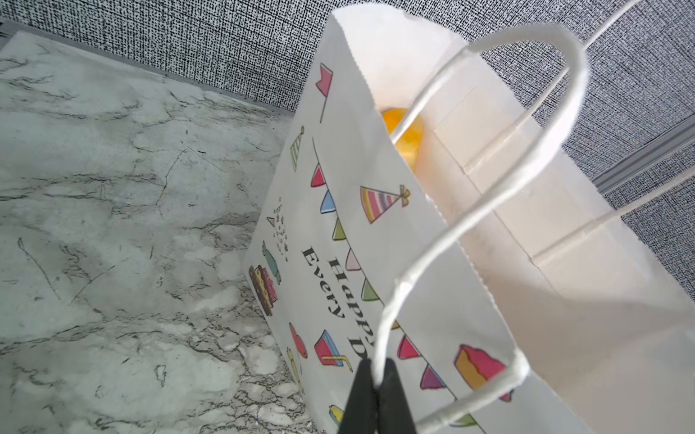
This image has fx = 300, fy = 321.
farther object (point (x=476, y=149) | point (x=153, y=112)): Point (x=153, y=112).
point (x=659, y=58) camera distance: 47.7cm.
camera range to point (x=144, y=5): 37.5cm.
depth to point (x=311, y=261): 16.7cm.
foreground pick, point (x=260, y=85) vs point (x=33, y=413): Point (x=33, y=413).
